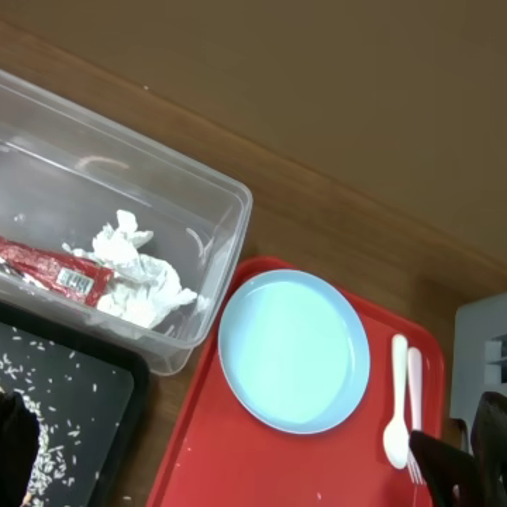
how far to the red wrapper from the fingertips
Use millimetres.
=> roughly 392 mm
